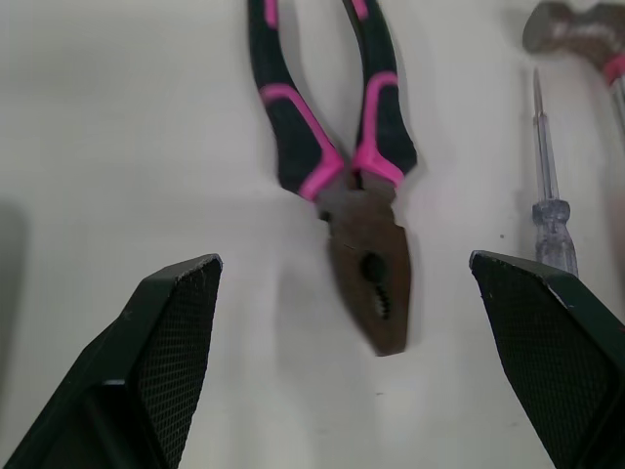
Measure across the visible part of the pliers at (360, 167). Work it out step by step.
Physical span ≈ 5.0 cm
Opposite edges: (281, 185), (416, 156)
Span in the image = √((416 - 281)² + (185 - 156)²) = 138 px
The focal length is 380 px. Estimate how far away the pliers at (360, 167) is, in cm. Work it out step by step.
Depth = focal length × physical span / span in the image = 380 × 5.0 / 138 = 13.8 cm
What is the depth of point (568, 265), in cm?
13.2
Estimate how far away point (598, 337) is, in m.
0.060
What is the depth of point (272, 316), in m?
0.132
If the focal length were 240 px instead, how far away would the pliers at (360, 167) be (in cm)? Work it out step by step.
Depth = focal length × physical span / span in the image = 240 × 5.0 / 138 = 8.7 cm
